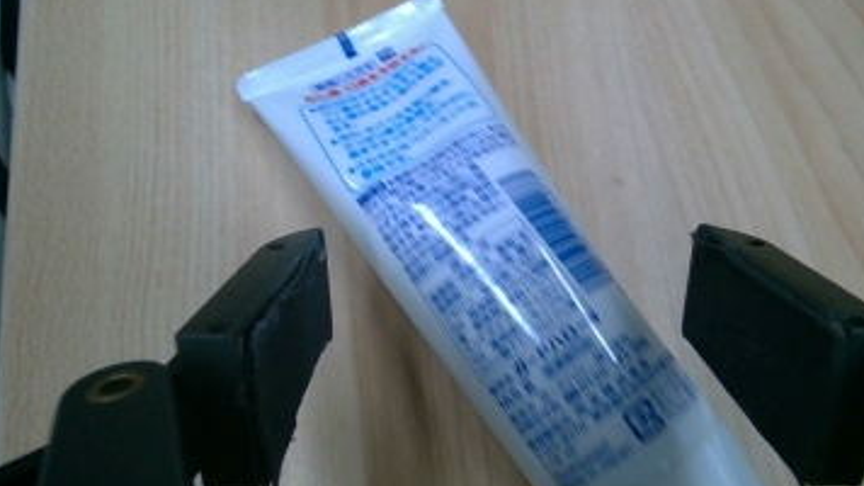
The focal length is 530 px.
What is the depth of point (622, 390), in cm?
9.8
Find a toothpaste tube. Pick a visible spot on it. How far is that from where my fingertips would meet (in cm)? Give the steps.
Where the fingertips would meet: pixel (504, 251), depth ≈ 11.2 cm
Toothpaste tube: pixel (379, 105), depth ≈ 13.8 cm
Forward = object depth − fingertip depth = 13.8 − 11.2 = 2.6 cm
Right of the fingertips ≈ -3.0 cm
Down from the fingertips ≈ -3.7 cm
Straight-line distance = √(forward² + right² + down²) = √(2.6² + (-3.0)² + (-3.7)²) = 5.4 cm
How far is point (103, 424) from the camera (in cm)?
5.5
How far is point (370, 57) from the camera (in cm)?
14.8
